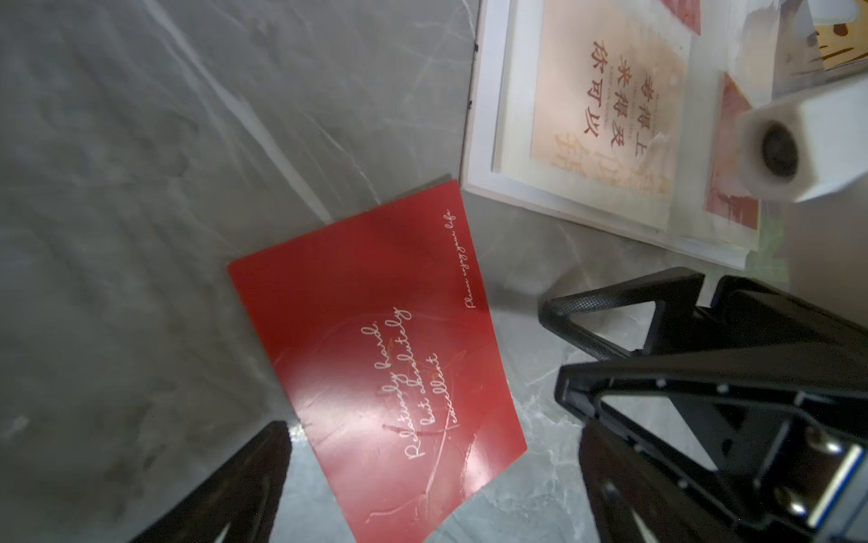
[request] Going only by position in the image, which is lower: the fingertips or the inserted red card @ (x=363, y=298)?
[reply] The fingertips.
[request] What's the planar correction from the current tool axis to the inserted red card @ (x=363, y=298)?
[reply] Left 2.7 centimeters and up 2.4 centimeters.
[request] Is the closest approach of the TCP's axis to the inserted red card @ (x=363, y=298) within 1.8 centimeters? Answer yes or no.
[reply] No.
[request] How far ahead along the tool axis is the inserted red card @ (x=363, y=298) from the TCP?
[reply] 4.0 centimeters.
